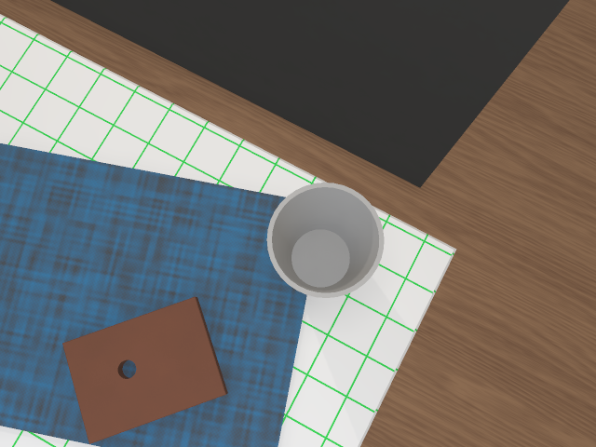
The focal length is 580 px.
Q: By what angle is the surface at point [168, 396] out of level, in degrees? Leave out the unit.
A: 0
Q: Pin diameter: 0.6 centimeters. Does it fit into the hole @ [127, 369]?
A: Yes
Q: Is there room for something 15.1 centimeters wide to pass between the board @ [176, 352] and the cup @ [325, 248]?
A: No
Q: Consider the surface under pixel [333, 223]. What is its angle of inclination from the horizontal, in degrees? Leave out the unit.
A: 83
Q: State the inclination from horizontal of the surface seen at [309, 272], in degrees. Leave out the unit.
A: 0
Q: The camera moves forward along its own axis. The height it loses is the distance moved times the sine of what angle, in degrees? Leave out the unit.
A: 79
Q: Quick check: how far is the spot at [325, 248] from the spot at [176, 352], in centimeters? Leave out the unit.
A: 13.3
